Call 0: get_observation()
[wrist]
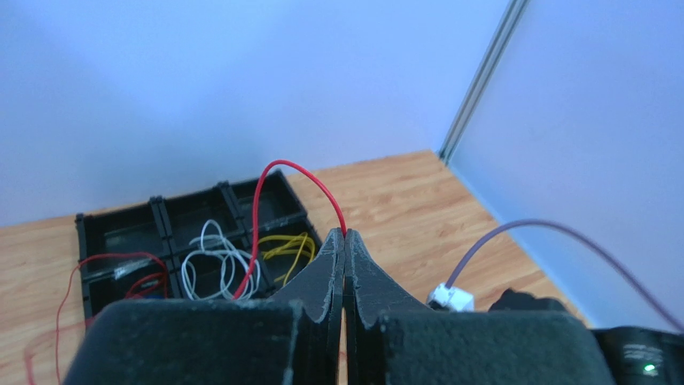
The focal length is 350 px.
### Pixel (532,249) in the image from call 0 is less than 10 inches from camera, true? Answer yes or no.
no

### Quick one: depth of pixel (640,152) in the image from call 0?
24.7 inches

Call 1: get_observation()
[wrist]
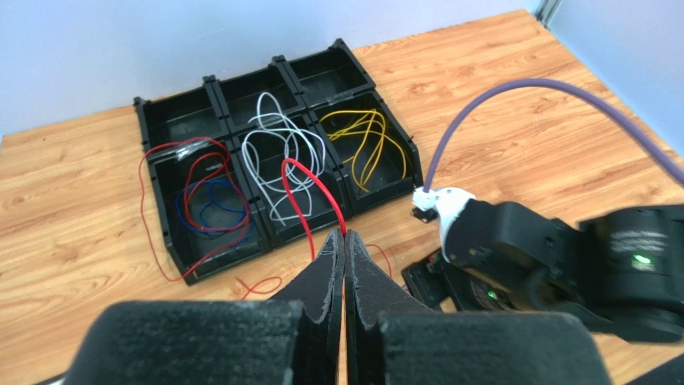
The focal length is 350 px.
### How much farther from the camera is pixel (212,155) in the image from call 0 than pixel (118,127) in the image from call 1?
3.7 inches

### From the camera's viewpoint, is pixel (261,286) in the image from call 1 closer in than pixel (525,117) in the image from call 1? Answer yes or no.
yes

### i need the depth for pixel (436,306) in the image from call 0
16.0 inches

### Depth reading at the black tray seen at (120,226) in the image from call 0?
25.5 inches

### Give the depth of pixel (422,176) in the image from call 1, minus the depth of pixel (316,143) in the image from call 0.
-11.4 inches

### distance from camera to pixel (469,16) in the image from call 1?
30.5 inches

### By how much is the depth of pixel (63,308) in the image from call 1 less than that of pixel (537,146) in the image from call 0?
13.5 inches

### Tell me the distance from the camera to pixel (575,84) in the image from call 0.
27.6 inches

